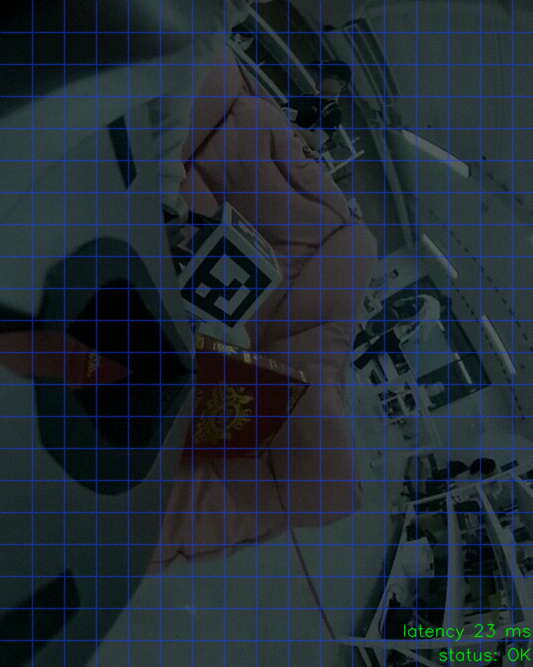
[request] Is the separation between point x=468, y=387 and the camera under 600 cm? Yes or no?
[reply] Yes
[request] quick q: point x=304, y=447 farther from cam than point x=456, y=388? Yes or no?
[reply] No
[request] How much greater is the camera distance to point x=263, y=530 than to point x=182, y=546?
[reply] 6.1 cm
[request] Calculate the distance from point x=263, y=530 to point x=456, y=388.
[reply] 483.6 cm
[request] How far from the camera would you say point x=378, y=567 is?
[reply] 78.6 cm
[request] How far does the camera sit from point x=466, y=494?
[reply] 114.0 cm
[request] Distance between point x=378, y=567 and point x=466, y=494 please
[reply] 127.5 cm
